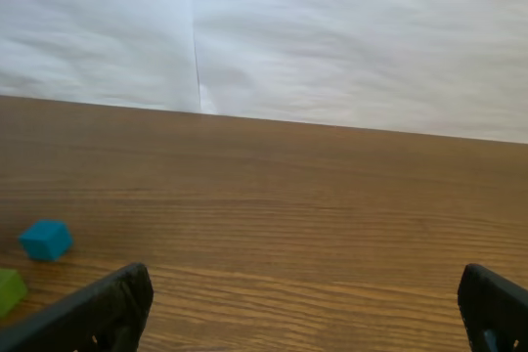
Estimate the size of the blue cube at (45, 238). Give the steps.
Real span ≈ 3.9 cm
Opposite edges: (34, 224), (59, 255)
Apparent span = √((59 − 34)² + (255 − 224)²) = 40 px
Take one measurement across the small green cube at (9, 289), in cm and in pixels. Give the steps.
Real span ≈ 3.3 cm
Opposite edges: (9, 270), (9, 310)
Apparent span = 310 − 270 = 40 px
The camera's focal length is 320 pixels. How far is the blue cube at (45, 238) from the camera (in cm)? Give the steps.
Distance = focal length × real span ÷ apparent span = 320 × 3.9 ÷ 40 = 31.2 cm
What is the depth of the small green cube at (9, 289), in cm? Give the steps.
Distance = focal length × real span ÷ apparent span = 320 × 3.3 ÷ 40 = 26.4 cm
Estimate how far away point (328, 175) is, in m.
0.474
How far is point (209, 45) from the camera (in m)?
0.560
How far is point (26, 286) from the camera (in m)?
0.283
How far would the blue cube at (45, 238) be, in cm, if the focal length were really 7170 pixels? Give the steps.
Distance = focal length × real span ÷ apparent span = 7170 × 3.9 ÷ 40 = 699.1 cm
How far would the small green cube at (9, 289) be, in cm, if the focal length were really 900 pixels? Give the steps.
Distance = focal length × real span ÷ apparent span = 900 × 3.3 ÷ 40 = 74.2 cm
